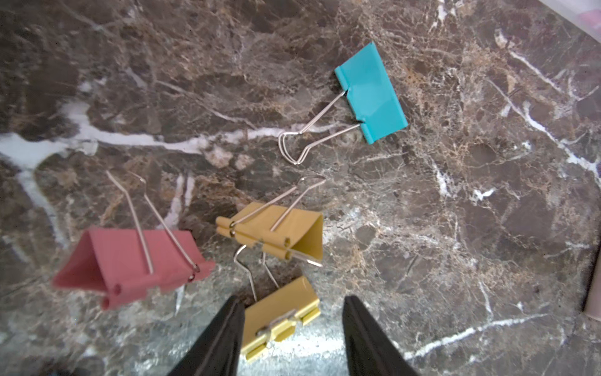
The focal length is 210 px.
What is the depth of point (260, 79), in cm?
12.5
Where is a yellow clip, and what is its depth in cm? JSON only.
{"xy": [272, 317], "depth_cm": 11.4}
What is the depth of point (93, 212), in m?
0.10
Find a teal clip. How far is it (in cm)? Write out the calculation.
Pixel: (362, 75)
Edges: (278, 138), (391, 83)
Apparent span = √((391 - 278)² + (138 - 83)²) = 126 px
Real span ≈ 7.4 cm
Distance = focal length · real span / apparent span = 210 · 7.4 / 126 = 12.3 cm
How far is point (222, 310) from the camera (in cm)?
7.8
